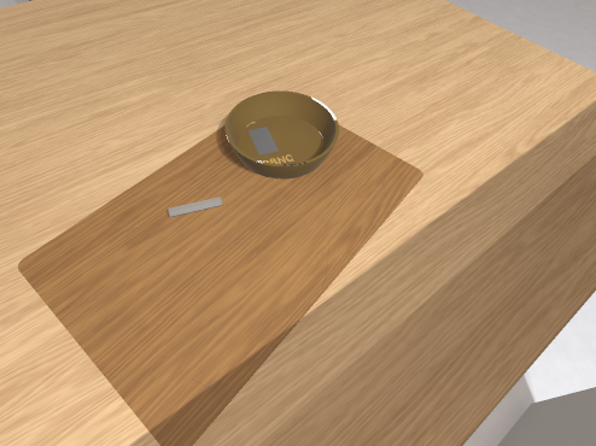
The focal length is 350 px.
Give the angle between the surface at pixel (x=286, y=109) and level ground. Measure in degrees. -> about 68 degrees
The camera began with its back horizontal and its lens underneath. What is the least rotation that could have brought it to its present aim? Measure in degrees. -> about 35 degrees
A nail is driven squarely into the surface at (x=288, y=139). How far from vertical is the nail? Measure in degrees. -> about 0 degrees
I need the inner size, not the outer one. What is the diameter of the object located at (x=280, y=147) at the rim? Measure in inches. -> about 4 inches
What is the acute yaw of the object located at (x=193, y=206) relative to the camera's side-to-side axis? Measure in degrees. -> about 19 degrees
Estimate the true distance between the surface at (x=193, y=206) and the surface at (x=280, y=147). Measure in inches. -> about 5 inches
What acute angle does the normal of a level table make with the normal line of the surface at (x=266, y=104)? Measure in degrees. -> about 72 degrees
